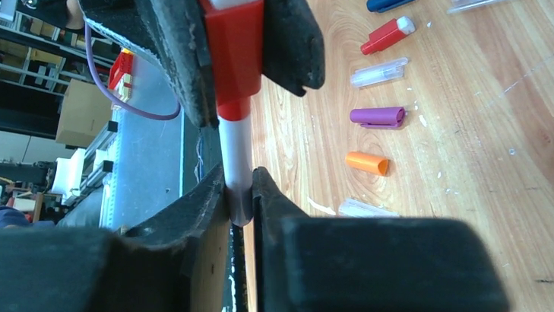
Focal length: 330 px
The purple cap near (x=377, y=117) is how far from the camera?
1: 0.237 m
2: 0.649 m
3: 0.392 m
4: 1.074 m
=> 1
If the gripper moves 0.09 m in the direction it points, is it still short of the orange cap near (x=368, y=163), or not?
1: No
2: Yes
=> 1
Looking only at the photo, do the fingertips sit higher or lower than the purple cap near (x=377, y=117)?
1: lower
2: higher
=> 1
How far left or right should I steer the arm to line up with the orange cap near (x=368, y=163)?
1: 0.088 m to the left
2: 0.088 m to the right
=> 2
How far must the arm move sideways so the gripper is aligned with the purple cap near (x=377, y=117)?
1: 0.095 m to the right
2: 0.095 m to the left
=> 1
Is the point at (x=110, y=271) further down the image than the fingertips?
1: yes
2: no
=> 1
